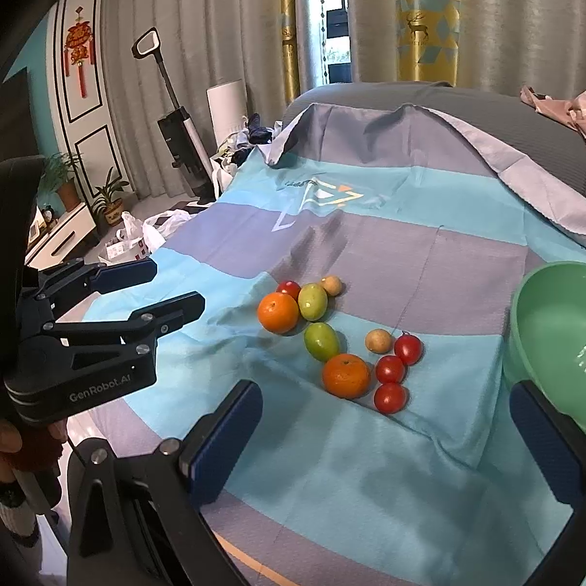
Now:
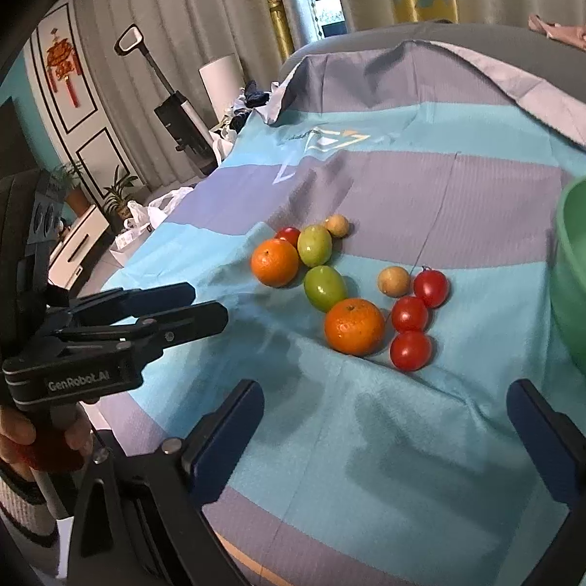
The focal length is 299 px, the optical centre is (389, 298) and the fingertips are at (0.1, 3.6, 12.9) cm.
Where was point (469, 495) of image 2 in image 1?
[434, 509]
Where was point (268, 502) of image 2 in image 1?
[270, 511]
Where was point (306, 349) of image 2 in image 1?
[304, 389]
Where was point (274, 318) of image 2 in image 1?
[278, 361]
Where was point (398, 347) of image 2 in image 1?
[381, 395]
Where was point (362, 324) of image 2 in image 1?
[354, 375]
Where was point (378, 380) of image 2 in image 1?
[365, 419]
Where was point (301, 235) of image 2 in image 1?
[302, 291]
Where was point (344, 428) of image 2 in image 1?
[337, 454]
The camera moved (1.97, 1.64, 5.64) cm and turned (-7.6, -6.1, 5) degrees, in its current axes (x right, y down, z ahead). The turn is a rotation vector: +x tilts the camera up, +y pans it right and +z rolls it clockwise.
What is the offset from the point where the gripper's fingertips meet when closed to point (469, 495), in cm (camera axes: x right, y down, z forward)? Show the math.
Same point in image 1: (434, 509)
Lens distortion: too large to triangulate
Depth by eye ≈ 13.3 cm
Right of the camera ≈ 4.4 cm
Down from the camera ≈ 10.8 cm
Offset = (right, down, depth) - fingertips = (4.4, 10.8, 13.3) - (0.1, 3.6, 12.9) = (4.3, 7.2, 0.4) cm
Would closing now pinch that exact spot? no
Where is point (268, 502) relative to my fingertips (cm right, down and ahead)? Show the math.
Same point in image 1: (270, 511)
Lens distortion: noticeable, but triangulation still works here
With the camera's turn undone = (270, 511) rotated by (7.6, 6.1, -5) degrees = (328, 458)
Parallax in x = 328 - 268 = 60 px
Pixels from centre = 328 - 389 = -61 px
Depth = (focal length · move right - pixels from centre · move ahead) / parallax = (299 · 1.97 - (-61) · 5.64) / 60 = (589.03 - (-344.04)) / 60 = 933.07 / 60 = 15.6 cm
Right of the camera ≈ -8.2 cm
Down from the camera ≈ 13.9 cm
Offset = (right, down, depth) - fingertips = (-8.2, 13.9, 15.6) - (0.1, 3.6, 12.9) = (-8.3, 10.3, 2.7) cm
Would closing now pinch that exact spot? no
